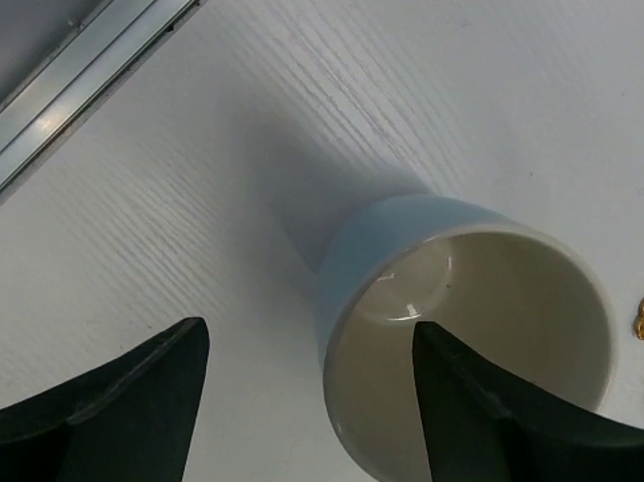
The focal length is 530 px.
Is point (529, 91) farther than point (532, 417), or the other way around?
point (529, 91)

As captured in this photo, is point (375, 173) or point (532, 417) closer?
point (532, 417)

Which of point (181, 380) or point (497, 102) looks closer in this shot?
point (181, 380)

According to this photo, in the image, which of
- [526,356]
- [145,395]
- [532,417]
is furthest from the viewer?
[526,356]

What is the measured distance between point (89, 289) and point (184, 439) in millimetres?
125

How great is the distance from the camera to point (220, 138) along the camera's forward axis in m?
0.218

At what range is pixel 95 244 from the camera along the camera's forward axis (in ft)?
0.731

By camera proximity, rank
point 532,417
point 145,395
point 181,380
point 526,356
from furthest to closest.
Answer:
point 526,356 → point 181,380 → point 145,395 → point 532,417

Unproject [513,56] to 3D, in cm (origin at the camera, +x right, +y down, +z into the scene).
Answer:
(8.0, -7.7, 22.1)

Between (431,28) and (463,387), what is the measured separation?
0.551 ft

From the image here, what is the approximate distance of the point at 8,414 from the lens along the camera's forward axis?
0.262ft

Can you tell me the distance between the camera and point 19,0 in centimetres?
19.9

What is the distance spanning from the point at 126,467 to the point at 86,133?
0.161 m

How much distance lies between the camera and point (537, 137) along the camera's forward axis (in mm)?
229

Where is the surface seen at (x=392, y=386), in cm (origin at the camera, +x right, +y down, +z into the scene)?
(2.6, 5.4, 19.0)

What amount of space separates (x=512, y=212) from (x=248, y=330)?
13.1 centimetres

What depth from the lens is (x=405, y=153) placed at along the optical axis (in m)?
0.225

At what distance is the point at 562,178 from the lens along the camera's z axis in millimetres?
234

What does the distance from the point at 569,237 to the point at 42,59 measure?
24.0 cm

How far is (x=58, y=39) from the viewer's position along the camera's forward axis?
0.214 metres

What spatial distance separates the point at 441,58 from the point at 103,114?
0.138 metres

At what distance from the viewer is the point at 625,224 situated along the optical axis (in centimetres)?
24.1

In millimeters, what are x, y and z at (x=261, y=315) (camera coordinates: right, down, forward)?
(-27, 34, 236)
